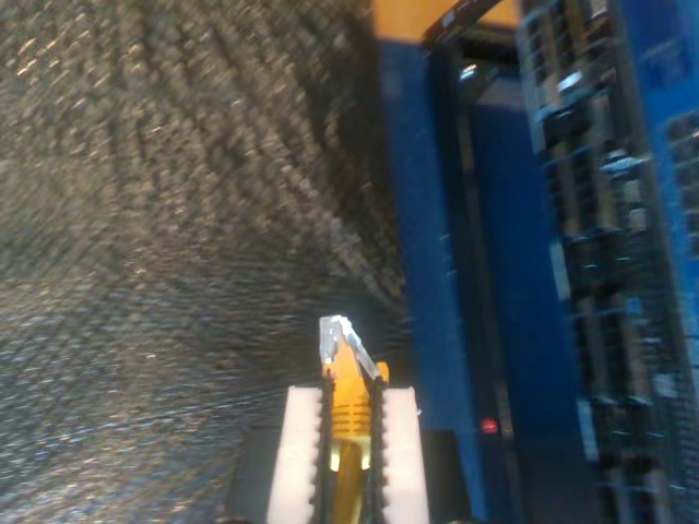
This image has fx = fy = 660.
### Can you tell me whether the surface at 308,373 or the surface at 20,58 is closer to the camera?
Closer: the surface at 20,58

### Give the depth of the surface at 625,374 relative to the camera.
Its depth is about 42.1 centimeters.

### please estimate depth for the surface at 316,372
47.7 centimeters.

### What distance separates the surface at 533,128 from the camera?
The depth is 49.5 centimeters.

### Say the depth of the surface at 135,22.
Its depth is about 44.8 centimeters.

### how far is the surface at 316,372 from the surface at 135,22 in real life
Estimated: 26.9 centimeters.

